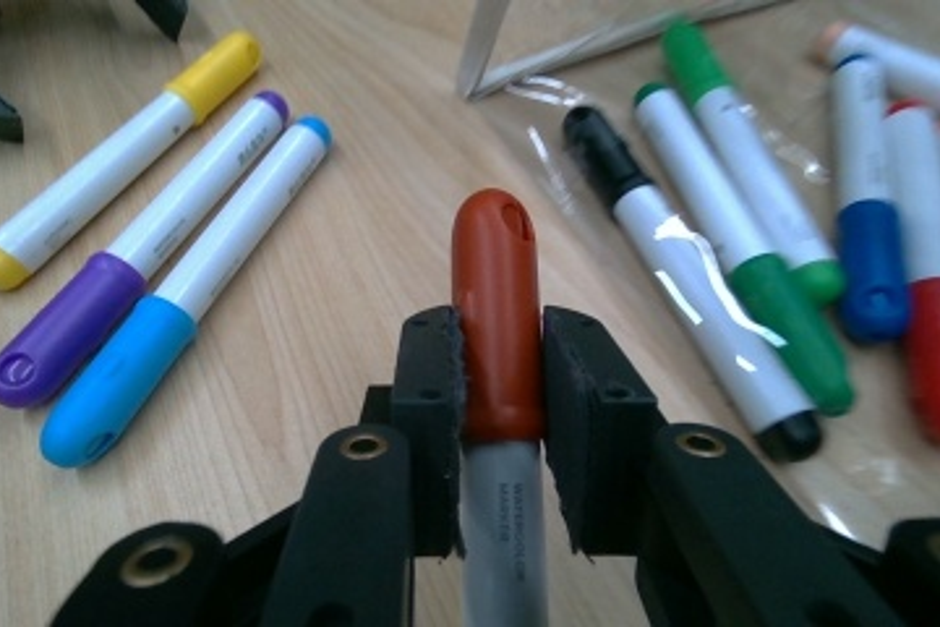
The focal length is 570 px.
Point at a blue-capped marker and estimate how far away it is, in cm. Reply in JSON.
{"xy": [103, 398], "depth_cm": 14.1}
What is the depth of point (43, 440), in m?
0.137
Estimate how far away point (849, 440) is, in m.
0.149
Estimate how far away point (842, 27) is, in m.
0.232
